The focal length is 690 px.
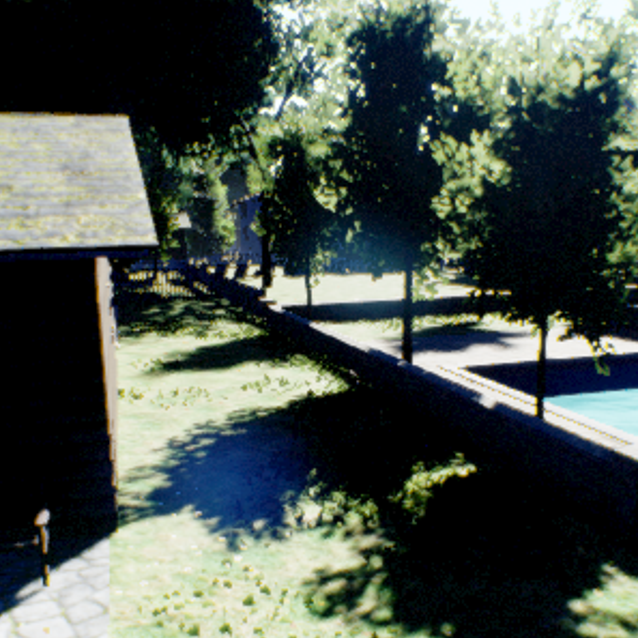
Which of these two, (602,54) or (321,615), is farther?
(602,54)

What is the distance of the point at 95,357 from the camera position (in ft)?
26.1

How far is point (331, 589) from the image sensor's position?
6.79 metres

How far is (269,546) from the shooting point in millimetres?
7779

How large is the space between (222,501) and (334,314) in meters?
18.8

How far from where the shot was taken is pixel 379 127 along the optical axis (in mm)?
14575

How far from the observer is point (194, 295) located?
42.0 meters

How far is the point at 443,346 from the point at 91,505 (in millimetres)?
14714

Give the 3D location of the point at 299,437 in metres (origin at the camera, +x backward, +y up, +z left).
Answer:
(-12.08, -2.14, 0.36)

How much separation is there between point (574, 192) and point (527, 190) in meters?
0.81

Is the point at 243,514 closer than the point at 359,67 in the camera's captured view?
Yes

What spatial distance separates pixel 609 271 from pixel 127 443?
8.42 meters

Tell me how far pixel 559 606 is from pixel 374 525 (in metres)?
2.49

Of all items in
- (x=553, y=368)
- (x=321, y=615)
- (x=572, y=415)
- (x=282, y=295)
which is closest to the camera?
(x=321, y=615)

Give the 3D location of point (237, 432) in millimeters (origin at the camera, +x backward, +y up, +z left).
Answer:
(-12417, -2127, 1511)

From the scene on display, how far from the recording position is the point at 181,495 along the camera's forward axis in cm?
942

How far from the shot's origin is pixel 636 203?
10.7m

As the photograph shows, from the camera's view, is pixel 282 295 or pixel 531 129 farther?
pixel 282 295

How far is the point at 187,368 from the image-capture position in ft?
61.3

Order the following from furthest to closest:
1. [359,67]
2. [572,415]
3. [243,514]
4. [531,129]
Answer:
1. [359,67]
2. [572,415]
3. [531,129]
4. [243,514]

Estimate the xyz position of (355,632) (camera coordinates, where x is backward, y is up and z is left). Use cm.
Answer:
(-599, -283, -32)

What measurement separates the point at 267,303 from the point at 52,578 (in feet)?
65.6

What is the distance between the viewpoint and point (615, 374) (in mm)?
19363
